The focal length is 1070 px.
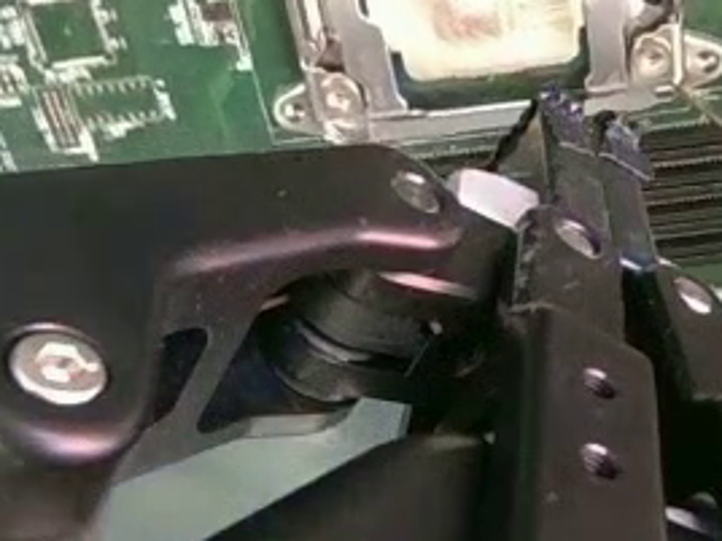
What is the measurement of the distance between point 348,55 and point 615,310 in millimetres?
134

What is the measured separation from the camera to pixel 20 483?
69 millimetres

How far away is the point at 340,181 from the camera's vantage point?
107 millimetres

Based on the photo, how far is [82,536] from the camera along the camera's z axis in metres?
0.07

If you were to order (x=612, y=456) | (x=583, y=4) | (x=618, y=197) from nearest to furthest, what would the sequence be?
1. (x=612, y=456)
2. (x=618, y=197)
3. (x=583, y=4)

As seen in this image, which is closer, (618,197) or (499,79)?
(618,197)

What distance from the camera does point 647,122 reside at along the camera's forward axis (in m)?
0.24

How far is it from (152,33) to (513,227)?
14.1cm

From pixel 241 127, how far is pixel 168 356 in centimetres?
16.4

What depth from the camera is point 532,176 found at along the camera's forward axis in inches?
5.60

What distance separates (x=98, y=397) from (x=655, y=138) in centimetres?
19.1

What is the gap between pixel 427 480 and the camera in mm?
82

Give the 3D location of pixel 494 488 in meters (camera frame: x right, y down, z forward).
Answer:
(0.010, 0.016, 0.080)

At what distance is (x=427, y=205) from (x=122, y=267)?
0.04 meters

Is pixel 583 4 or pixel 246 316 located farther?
pixel 583 4

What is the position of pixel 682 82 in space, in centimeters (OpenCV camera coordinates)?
(7.2, -4.2, 23.0)

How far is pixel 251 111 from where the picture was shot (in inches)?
9.82

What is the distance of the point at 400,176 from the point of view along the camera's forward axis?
11.3 cm

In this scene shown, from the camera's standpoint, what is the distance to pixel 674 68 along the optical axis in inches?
8.91

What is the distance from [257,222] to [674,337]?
0.05m

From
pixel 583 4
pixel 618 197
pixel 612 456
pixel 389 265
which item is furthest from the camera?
pixel 583 4

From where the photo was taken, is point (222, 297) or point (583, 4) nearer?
point (222, 297)

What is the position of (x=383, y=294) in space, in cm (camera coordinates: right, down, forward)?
(0.2, 0.2, 10.7)
